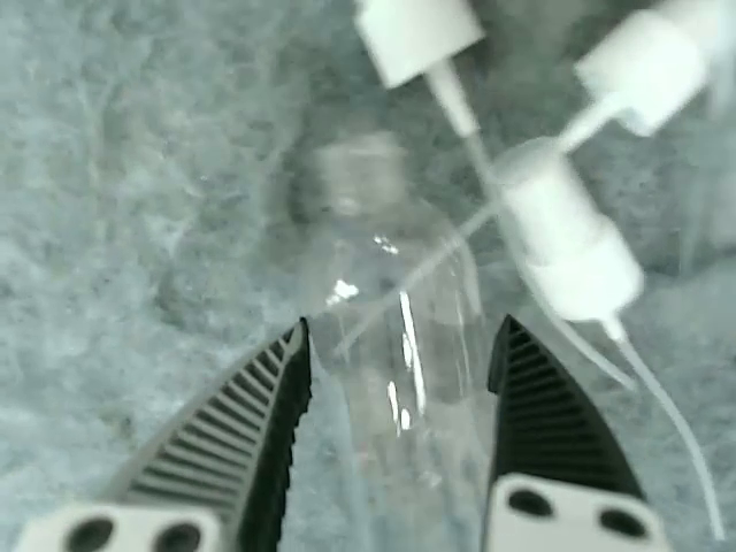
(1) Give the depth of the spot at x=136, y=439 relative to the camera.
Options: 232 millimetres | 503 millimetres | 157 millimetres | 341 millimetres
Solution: 157 millimetres
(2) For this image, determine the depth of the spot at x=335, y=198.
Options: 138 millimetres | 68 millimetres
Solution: 138 millimetres
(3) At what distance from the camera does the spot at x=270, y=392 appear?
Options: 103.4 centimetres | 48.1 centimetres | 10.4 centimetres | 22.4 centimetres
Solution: 10.4 centimetres
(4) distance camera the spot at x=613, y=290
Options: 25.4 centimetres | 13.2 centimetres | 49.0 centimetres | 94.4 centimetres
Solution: 13.2 centimetres
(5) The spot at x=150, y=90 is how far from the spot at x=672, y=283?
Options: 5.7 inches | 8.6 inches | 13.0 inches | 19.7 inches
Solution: 5.7 inches
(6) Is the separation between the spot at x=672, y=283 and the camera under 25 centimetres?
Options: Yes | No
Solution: Yes
